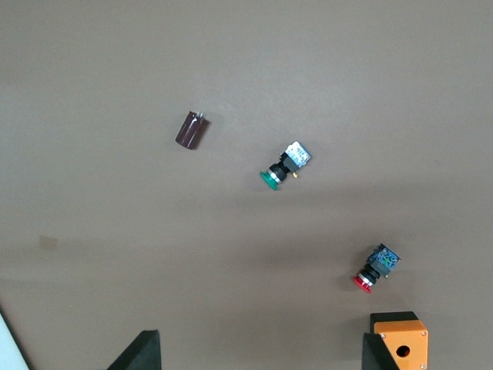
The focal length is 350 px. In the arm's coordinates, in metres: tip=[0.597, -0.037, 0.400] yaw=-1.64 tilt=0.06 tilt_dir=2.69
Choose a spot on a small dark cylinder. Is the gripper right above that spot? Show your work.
Small dark cylinder: at (190, 130)
Going straight down, the gripper lands at: (283, 208)
Offset right in the picture ≈ -0.135 m
Offset up in the picture ≈ 0.125 m
Picture right, in the arm's axes = (cos(yaw), sin(yaw)) = (cos(-1.64), sin(-1.64)) = (-0.069, -0.998)
Picture up, in the arm's axes = (-sin(yaw), cos(yaw)) = (0.998, -0.069)
Move = offset right * picture right + offset up * picture up = -0.135 * (-0.069, -0.998) + 0.125 * (0.998, -0.069) = (0.134, 0.126) m
Goal = tip + move = (0.597, -0.037) + (0.134, 0.126) = (0.731, 0.089) m
Distance to move = sqrt(0.134^2 + 0.126^2) = 0.184 m
Lined up (within 0.02 m)? 0.184 >= 0.02, so no
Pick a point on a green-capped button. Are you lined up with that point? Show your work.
Green-capped button: at (286, 164)
Going straight down, the gripper lands at: (283, 208)
Offset right in the picture ≈ 0.006 m
Offset up in the picture ≈ 0.072 m
Picture right, in the arm's axes = (cos(yaw), sin(yaw)) = (cos(-1.64), sin(-1.64)) = (-0.069, -0.998)
Picture up, in the arm's axes = (-sin(yaw), cos(yaw)) = (0.998, -0.069)
Move = offset right * picture right + offset up * picture up = 0.006 * (-0.069, -0.998) + 0.072 * (0.998, -0.069) = (0.071, -0.011) m
Goal = tip + move = (0.597, -0.037) + (0.071, -0.011) = (0.668, -0.048) m
Distance to move = sqrt(0.071^2 + (-0.011)^2) = 0.072 m
Lined up (within 0.02 m)? 0.072 >= 0.02, so no
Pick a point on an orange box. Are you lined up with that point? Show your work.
Orange box: at (403, 342)
Going straight down, the gripper lands at: (283, 208)
Offset right in the picture ≈ 0.187 m
Offset up in the picture ≈ -0.207 m
Picture right, in the arm's axes = (cos(yaw), sin(yaw)) = (cos(-1.64), sin(-1.64)) = (-0.069, -0.998)
Picture up, in the arm's axes = (-sin(yaw), cos(yaw)) = (0.998, -0.069)
Move = offset right * picture right + offset up * picture up = 0.187 * (-0.069, -0.998) + (-0.207) * (0.998, -0.069) = (-0.219, -0.172) m
Goal = tip + move = (0.597, -0.037) + (-0.219, -0.172) = (0.378, -0.209) m
Distance to move = sqrt((-0.219)^2 + (-0.172)^2) = 0.278 m
Lined up (within 0.02 m)? 0.278 >= 0.02, so no
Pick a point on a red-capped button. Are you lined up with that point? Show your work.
Red-capped button: at (375, 268)
Going straight down, the gripper lands at: (283, 208)
Offset right in the picture ≈ 0.146 m
Offset up in the picture ≈ -0.094 m
Picture right, in the arm's axes = (cos(yaw), sin(yaw)) = (cos(-1.64), sin(-1.64)) = (-0.069, -0.998)
Picture up, in the arm's axes = (-sin(yaw), cos(yaw)) = (0.998, -0.069)
Move = offset right * picture right + offset up * picture up = 0.146 * (-0.069, -0.998) + (-0.094) * (0.998, -0.069) = (-0.104, -0.139) m
Goal = tip + move = (0.597, -0.037) + (-0.104, -0.139) = (0.493, -0.176) m
Distance to move = sqrt((-0.104)^2 + (-0.139)^2) = 0.174 m
Lined up (within 0.02 m)? 0.174 >= 0.02, so no
